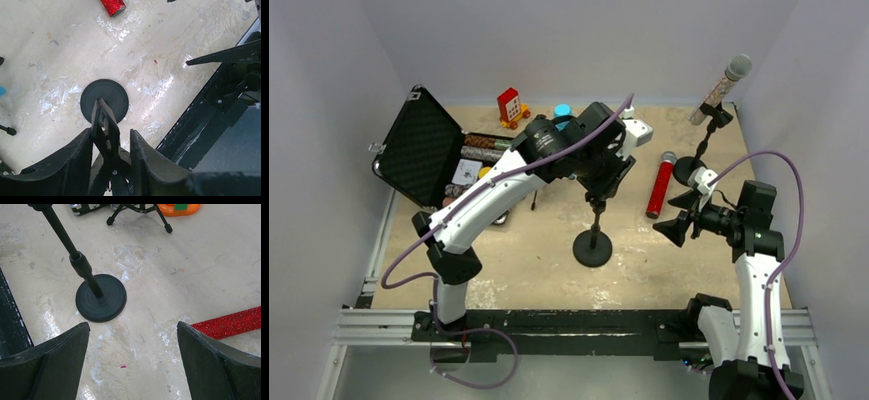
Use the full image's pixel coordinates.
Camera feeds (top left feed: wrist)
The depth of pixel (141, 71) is 17.4 in.
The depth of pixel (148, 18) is 16.8 in.
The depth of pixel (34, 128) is 16.5 in.
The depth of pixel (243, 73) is 16.8 in.
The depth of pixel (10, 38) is 15.3 in.
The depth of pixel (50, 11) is 15.5 in.
